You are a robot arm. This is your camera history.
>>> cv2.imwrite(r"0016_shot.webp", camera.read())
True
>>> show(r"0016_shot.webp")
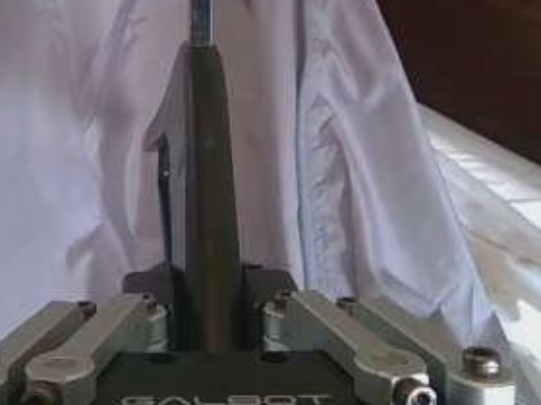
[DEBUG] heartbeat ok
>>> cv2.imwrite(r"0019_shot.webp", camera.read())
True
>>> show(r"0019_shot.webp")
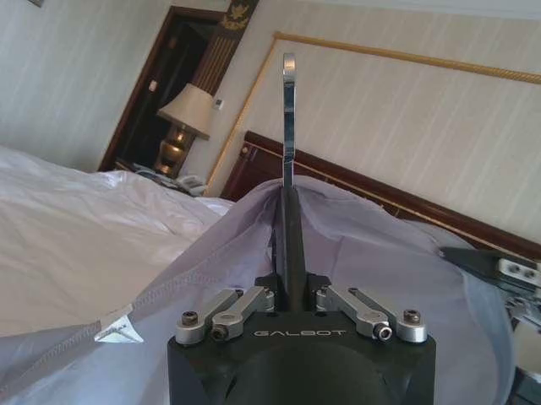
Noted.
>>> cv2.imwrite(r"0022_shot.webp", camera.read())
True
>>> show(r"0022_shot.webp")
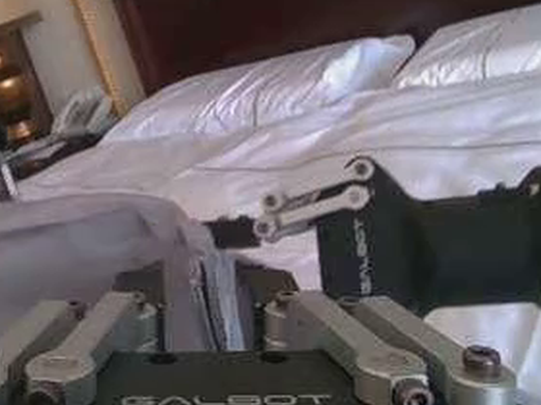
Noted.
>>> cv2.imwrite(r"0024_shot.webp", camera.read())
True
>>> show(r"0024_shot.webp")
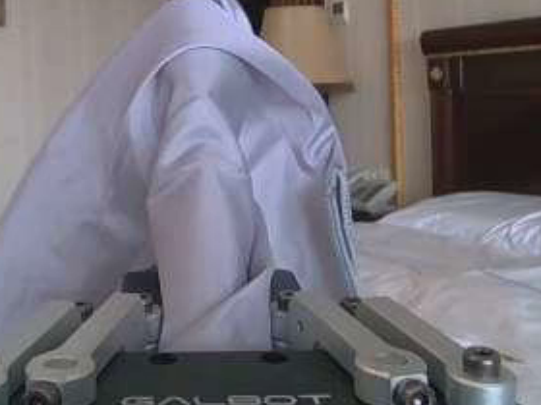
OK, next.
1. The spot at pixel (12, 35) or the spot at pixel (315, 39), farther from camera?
the spot at pixel (12, 35)
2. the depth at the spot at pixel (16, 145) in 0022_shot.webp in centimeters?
~268 cm
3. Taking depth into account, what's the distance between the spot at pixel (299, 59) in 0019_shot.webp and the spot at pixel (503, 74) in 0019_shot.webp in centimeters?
~131 cm
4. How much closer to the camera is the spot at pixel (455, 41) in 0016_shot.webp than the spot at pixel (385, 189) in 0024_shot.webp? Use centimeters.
74 cm
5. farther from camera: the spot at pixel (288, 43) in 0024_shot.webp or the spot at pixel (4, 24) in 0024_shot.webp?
the spot at pixel (4, 24) in 0024_shot.webp
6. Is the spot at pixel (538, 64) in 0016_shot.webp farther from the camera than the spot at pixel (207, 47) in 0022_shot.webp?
no
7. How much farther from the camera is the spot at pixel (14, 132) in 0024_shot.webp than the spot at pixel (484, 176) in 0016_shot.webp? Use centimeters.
206 cm
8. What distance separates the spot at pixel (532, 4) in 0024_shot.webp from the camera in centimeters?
~237 cm
